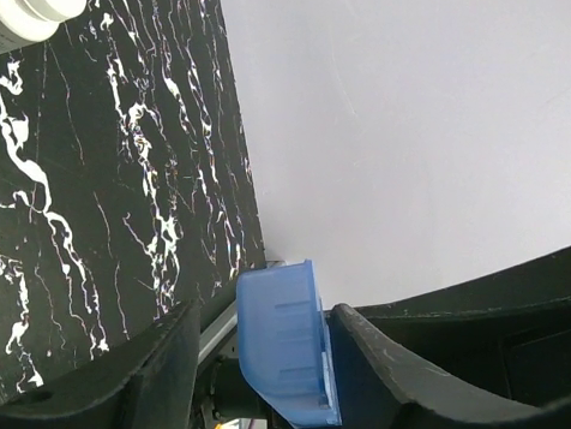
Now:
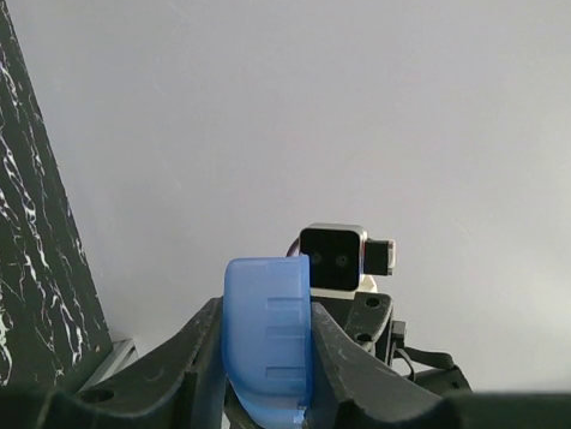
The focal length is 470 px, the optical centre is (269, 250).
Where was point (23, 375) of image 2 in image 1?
[187, 282]
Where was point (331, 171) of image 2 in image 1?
[533, 108]
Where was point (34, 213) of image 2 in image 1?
[210, 128]
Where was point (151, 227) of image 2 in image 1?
[318, 153]
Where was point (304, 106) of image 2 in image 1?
[513, 25]
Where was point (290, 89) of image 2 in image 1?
[500, 4]
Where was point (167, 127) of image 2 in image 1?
[348, 46]
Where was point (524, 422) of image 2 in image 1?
on the gripper
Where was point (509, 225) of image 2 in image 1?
out of view
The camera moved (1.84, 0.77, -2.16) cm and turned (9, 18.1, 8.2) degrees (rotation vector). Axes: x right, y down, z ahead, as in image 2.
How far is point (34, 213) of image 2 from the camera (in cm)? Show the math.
In image 1: (210, 128)
Lens distortion: small
Corrected for the turn = (210, 128) rotated by (-9, -18.1, -8.2) degrees = (38, 218)
Parallax in y = 218 - 213 = 5 px, too small to triangulate
Depth by eye ~ 54.9 cm
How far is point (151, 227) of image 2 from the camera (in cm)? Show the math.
In image 1: (318, 153)
Lens distortion: small
Corrected for the turn = (318, 153) rotated by (-9, -18.1, -8.2) degrees = (159, 232)
Parallax in x = 159 - 151 = 8 px, too small to triangulate
Depth by eye ~ 72.5 cm
